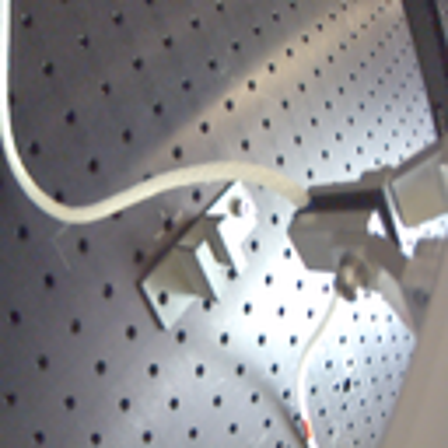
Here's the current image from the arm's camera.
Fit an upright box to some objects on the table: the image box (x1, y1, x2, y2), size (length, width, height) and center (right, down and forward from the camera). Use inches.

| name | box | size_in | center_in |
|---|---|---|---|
| metal bracket | [140, 182, 256, 329] | [3.4, 1.6, 1.1] | [-0.2, 0.7, 9.0] |

